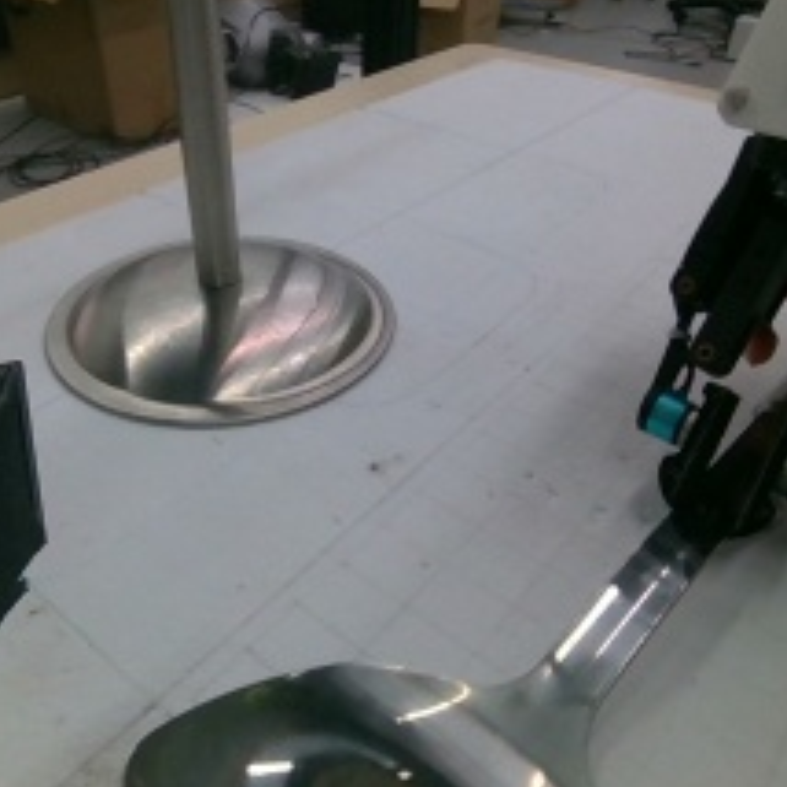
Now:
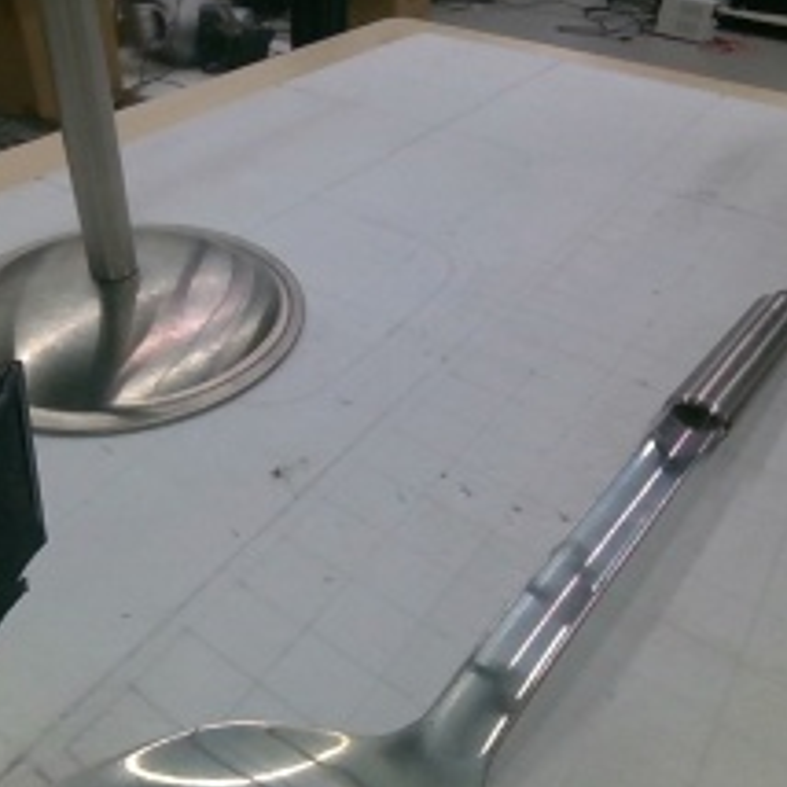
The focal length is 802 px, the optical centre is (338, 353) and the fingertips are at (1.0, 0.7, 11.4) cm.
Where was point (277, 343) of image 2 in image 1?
[373, 349]
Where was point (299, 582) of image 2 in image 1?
[398, 566]
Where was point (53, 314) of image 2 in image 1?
[163, 316]
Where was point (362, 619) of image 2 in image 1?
[458, 600]
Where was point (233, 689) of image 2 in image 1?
[341, 655]
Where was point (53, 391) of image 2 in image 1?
[164, 385]
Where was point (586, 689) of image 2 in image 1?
[670, 674]
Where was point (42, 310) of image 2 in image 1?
[152, 313]
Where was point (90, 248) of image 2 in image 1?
[199, 256]
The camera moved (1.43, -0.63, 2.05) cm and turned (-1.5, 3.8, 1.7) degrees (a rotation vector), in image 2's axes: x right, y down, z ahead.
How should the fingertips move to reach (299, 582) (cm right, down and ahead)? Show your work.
In image 1: (398, 566)
Lens distortion: small
With the camera's turn undone = (398, 566) rotated by (1.5, -3.8, -1.7) degrees = (350, 542)
Disparity in x = 350 - 299 = 51 px
Pixels from centre = 350 - 338 = 12 px
Depth = (focal length · move right - pixels from centre · move ahead) / disparity = (802 · 1.43 - 12 · 2.05) / 51 = (1146.86 - 24.6) / 51 = 1122.26 / 51 = 22.0 cm
Right of the camera = (x - centre x) · depth / focal length = (299 - 338) · 22.0 / 802 = -1.1 cm
Down from the camera = (y - centre y) · depth / focal length = (582 - 353) · 22.0 / 802 = 6.3 cm
From the fingertips = (right, down, depth) - fingertips = (-1.1, 6.3, 22.0) - (1.0, 0.7, 11.4) = (-2.1, 5.6, 10.6) cm
Would closing now pinch that exact spot? no
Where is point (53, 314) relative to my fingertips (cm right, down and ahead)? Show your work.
In image 1: (163, 316)
Lens distortion: small
With the camera's turn undone = (163, 316) rotated by (1.5, -3.8, -1.7) degrees = (105, 300)
Disparity in x = 105 - 53 = 52 px
Pixels from centre = 105 - 338 = -233 px
Depth = (focal length · move right - pixels from centre · move ahead) / disparity = (802 · 1.43 - (-233) · 2.05) / 52 = (1146.86 - (-477.65)) / 52 = 1624.51 / 52 = 31.2 cm
Right of the camera = (x - centre x) · depth / focal length = (53 - 338) · 31.2 / 802 = -11.1 cm
Down from the camera = (y - centre y) · depth / focal length = (314 - 353) · 31.2 / 802 = -1.5 cm
From the fingertips = (right, down, depth) - fingertips = (-11.1, -1.5, 31.2) - (1.0, 0.7, 11.4) = (-12.1, -2.2, 19.8) cm
Would closing now pinch that exact spot? no
